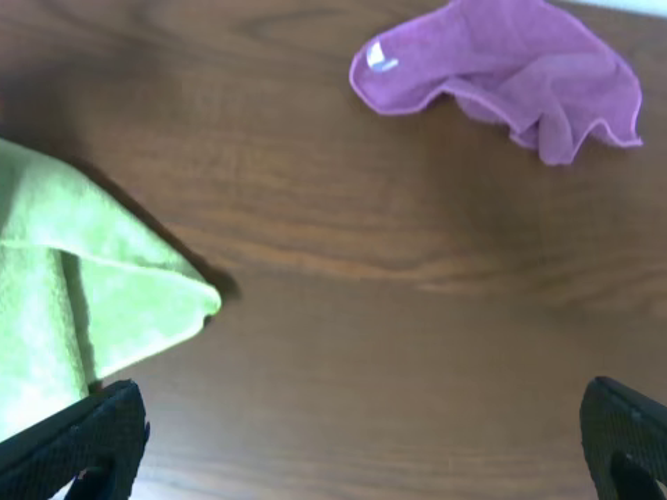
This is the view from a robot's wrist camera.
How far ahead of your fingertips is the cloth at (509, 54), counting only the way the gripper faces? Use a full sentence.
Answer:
Along where the gripper points, the separation between its tips and the cloth at (509, 54) is 41.5 centimetres.
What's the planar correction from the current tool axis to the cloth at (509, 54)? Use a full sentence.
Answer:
The in-plane displacement from the gripper axis to the cloth at (509, 54) amounts to 14.9 centimetres right and 6.1 centimetres up.
